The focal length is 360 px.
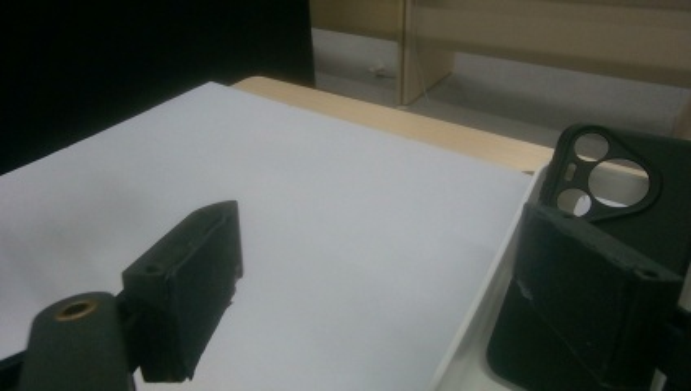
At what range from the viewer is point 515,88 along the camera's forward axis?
1.99m

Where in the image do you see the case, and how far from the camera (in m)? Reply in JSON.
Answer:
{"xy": [608, 173], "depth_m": 0.218}

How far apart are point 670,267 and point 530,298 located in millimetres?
159

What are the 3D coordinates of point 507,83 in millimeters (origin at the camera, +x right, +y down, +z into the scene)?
(939, -645, 2040)

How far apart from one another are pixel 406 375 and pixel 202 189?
285mm

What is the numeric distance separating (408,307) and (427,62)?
1843 mm

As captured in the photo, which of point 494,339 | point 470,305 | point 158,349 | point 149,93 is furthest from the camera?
point 149,93

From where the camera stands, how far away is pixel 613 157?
8.05 inches

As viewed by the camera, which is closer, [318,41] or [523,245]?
[523,245]

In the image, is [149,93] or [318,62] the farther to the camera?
[318,62]

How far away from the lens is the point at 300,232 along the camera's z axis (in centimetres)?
33.3

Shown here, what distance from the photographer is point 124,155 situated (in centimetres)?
45.9

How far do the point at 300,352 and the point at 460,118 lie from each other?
173.1 cm

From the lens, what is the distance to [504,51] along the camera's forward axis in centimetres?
152.6

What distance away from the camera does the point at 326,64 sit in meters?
2.44

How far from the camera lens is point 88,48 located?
80.1 cm

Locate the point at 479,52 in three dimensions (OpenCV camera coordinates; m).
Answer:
(0.607, -0.643, 1.591)

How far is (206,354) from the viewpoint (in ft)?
0.82
